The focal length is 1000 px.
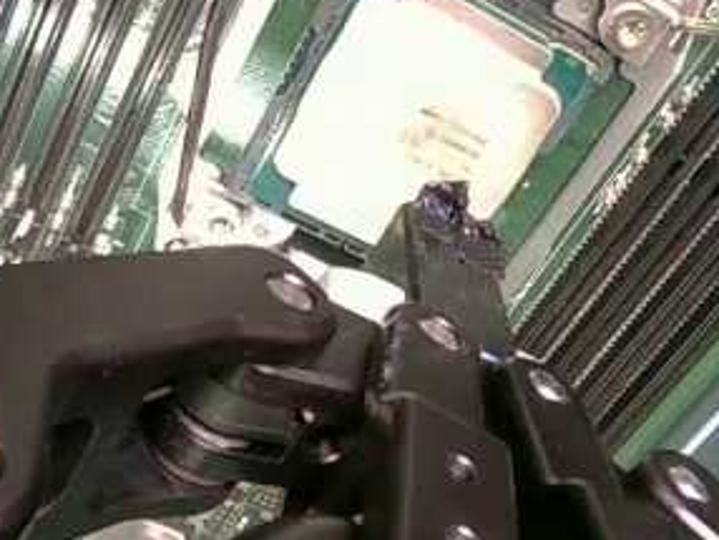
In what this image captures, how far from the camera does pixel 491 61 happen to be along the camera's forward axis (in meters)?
0.177

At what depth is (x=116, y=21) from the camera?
0.179 m

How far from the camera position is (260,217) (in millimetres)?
196

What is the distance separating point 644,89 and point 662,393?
0.235ft

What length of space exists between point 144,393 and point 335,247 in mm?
104

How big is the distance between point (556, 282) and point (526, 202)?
0.020 metres

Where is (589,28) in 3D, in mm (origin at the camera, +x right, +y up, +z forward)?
(41, 43, 180)

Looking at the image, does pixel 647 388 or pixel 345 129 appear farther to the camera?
pixel 647 388

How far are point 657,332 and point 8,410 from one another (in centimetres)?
16.4

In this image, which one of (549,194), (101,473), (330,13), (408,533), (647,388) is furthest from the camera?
(647,388)

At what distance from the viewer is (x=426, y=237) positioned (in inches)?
6.05

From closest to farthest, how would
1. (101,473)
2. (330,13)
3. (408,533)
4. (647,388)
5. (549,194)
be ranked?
(408,533) → (101,473) → (330,13) → (549,194) → (647,388)

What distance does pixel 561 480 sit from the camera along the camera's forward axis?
0.105 meters

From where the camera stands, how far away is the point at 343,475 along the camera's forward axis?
0.350 ft

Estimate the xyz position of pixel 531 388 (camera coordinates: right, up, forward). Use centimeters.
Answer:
(2.2, -1.5, 12.5)

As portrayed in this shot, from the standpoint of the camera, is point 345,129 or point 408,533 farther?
point 345,129

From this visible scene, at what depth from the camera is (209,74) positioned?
7.25 inches

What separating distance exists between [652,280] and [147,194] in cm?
10.4

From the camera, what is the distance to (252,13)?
0.179 m

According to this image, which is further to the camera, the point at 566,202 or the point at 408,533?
the point at 566,202

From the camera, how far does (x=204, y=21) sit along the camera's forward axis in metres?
0.180

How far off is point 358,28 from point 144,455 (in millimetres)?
94

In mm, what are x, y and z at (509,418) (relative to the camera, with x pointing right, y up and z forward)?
(18, -18, 118)
